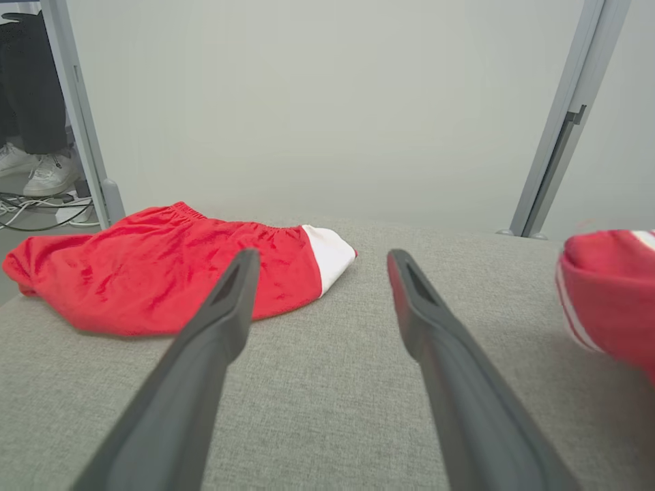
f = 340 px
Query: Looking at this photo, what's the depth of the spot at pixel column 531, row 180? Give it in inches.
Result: 25.4 inches
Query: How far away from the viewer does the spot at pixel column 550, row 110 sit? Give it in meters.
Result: 0.577 meters
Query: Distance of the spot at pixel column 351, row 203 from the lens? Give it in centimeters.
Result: 74.0 centimeters
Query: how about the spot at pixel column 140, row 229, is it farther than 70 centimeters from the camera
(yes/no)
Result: no
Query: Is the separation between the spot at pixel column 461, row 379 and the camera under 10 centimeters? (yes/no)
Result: yes
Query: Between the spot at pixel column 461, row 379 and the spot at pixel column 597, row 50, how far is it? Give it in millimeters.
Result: 715 millimeters
